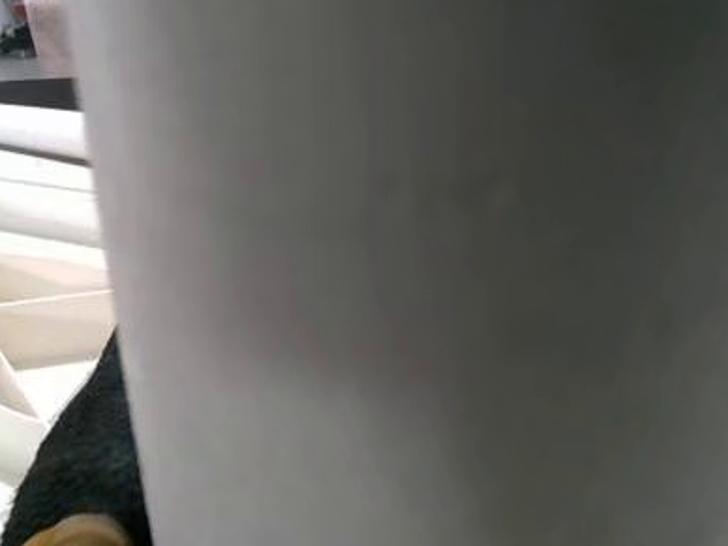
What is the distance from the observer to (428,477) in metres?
0.062

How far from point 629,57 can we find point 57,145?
1.608 ft

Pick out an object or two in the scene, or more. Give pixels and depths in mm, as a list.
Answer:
- white plastic tube leg (483, 229): 56 mm

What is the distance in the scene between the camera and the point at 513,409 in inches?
2.37

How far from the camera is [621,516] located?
0.064m

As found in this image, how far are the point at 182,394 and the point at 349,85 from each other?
29 mm

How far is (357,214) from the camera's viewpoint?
0.184ft

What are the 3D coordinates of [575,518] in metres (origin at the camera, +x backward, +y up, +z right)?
(-0.064, -0.020, 0.017)

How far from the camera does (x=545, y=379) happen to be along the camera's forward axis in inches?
2.34

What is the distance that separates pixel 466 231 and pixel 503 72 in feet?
0.038

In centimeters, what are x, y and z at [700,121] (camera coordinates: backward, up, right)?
(-5.4, 1.0, 2.3)

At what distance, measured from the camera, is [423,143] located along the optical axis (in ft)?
0.178

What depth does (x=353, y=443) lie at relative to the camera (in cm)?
6.1

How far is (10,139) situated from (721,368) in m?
0.516

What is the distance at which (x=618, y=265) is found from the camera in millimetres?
57
